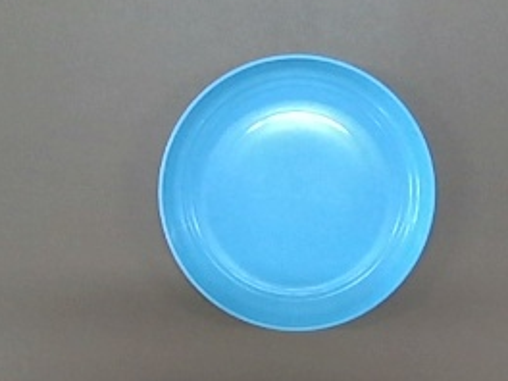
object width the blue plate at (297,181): 19.6 cm
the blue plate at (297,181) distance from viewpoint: 55.0 cm
